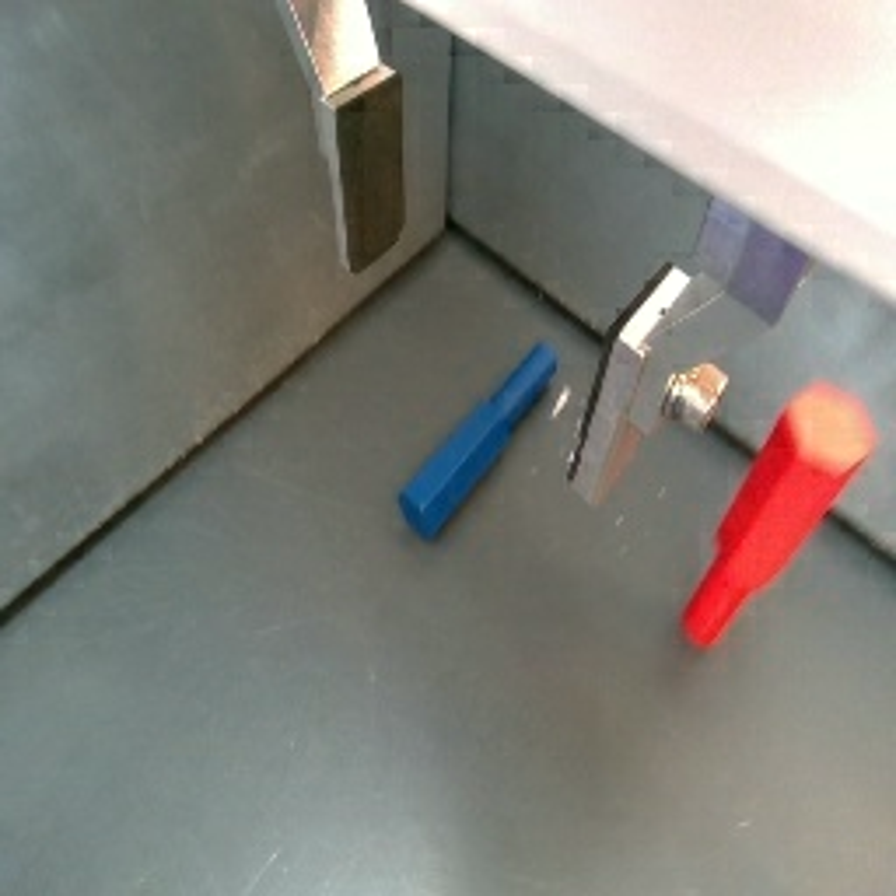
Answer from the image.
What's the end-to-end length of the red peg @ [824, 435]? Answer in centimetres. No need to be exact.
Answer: At its longest, the red peg @ [824, 435] measures roughly 10 cm.
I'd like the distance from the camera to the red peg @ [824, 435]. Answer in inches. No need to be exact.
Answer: The z-distance from the camera to the red peg @ [824, 435] is 6 in.
